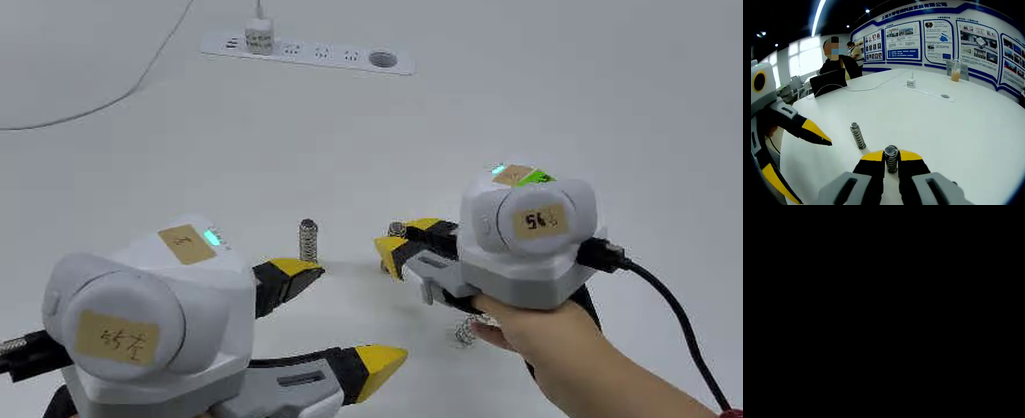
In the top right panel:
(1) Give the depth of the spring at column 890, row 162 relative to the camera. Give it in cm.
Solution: 10.2 cm.
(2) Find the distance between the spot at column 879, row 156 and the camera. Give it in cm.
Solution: 8.2 cm.
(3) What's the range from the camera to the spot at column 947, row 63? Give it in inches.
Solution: 45.6 in.
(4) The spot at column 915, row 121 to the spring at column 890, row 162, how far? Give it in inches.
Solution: 5.7 in.
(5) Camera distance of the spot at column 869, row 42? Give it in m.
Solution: 2.983 m.
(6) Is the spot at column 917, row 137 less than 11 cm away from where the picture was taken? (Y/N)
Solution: N.
